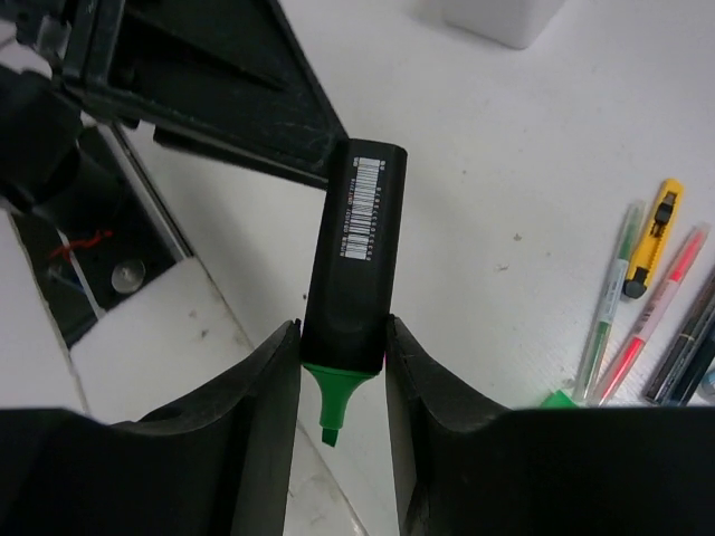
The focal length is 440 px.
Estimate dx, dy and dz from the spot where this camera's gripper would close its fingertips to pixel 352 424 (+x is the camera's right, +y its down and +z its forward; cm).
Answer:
(0.0, 8.5, 14.9)

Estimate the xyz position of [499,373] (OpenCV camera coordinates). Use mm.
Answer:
(94, 68, 295)

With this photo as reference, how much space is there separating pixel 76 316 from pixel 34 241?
9.9cm

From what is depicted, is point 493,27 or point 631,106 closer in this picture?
point 631,106

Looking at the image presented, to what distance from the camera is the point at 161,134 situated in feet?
0.61

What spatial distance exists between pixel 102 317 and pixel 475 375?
299 millimetres

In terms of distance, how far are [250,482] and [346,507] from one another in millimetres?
241

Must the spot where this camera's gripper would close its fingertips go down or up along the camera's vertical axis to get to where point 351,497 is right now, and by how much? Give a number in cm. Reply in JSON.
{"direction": "down", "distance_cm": 12.6}

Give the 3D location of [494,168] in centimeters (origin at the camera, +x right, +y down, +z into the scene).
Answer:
(10.8, -8.3, 35.3)

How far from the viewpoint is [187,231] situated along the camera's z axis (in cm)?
37.9

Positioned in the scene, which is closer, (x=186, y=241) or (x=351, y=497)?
(x=351, y=497)

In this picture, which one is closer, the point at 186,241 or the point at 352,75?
the point at 186,241

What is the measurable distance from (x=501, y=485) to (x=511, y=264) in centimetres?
30.7

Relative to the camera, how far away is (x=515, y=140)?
36.0 cm

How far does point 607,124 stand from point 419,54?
17.7 centimetres

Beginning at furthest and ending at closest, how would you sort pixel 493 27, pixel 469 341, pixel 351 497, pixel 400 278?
pixel 493 27, pixel 400 278, pixel 469 341, pixel 351 497

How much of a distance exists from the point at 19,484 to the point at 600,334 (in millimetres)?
317

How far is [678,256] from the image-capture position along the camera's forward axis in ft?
0.99

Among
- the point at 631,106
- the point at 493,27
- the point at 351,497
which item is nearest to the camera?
the point at 351,497

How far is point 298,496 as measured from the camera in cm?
28.6

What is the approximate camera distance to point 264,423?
0.08 m

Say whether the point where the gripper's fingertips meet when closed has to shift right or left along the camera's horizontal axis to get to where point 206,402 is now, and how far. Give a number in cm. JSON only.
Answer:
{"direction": "left", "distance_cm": 2.3}

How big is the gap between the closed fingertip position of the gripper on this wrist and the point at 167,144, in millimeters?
113

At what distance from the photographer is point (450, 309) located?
0.32m

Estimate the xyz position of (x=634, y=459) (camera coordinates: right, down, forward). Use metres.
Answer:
(0.020, 0.013, 0.031)

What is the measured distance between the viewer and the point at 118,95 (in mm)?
120

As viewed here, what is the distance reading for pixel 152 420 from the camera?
0.224 feet
